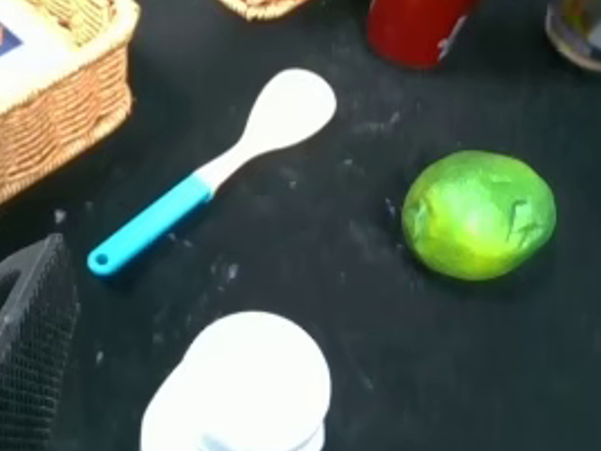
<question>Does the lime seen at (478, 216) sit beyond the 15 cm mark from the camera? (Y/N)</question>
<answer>Y</answer>
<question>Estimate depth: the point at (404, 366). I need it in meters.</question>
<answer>Somewhere near 0.360 m.</answer>
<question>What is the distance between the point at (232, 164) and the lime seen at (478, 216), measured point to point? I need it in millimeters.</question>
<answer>Looks like 133 mm.</answer>
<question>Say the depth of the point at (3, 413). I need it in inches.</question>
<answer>3.5 in or so.</answer>
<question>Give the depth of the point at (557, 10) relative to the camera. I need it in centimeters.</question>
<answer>The camera is 48.8 cm from the point at (557, 10).</answer>
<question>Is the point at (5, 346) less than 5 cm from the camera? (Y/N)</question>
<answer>N</answer>
